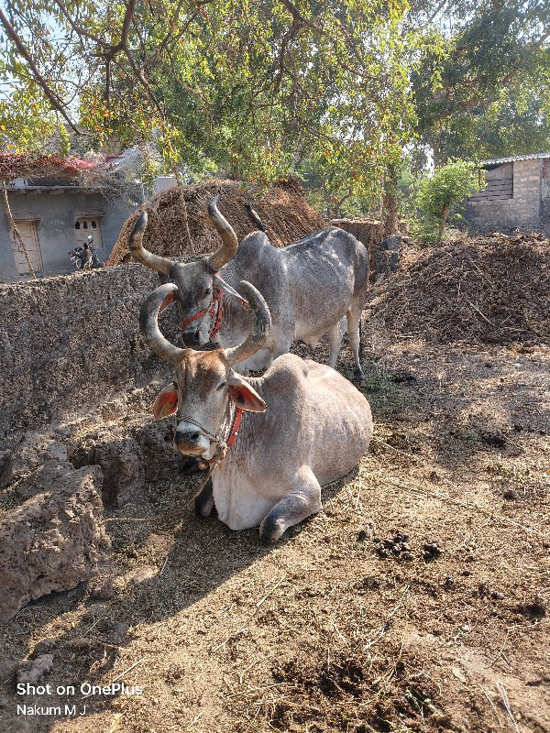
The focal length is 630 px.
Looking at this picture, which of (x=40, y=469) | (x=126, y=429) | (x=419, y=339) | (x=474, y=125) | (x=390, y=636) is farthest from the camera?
(x=474, y=125)

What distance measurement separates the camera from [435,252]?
11258 mm

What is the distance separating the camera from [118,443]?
14.6 ft

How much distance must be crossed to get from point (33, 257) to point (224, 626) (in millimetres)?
16349

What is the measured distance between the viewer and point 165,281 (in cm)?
546

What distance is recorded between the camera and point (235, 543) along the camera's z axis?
13.0 ft

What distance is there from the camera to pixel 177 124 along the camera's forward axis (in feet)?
33.4

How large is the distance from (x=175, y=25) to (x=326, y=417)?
166 inches

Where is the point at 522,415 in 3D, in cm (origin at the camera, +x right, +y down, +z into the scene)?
(233, 46, 591)

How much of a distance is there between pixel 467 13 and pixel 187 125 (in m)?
11.7

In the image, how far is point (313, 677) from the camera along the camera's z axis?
2811 mm

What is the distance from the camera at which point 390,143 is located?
6574 millimetres

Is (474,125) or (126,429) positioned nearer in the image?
(126,429)

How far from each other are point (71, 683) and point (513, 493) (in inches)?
120

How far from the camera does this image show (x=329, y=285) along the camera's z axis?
6566 millimetres

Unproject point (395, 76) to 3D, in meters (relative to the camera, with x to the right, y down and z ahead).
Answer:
(1.26, -3.04, 6.57)

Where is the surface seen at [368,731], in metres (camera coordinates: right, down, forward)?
(0.38, 1.46, 2.51)

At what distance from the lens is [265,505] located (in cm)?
411

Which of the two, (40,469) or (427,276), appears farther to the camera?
(427,276)

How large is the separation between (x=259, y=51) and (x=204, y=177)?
366 inches

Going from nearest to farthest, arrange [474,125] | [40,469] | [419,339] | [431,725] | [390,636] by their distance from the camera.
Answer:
[431,725]
[390,636]
[40,469]
[419,339]
[474,125]

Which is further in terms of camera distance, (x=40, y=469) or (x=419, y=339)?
(x=419, y=339)

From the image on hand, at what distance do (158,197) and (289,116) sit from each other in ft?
6.52
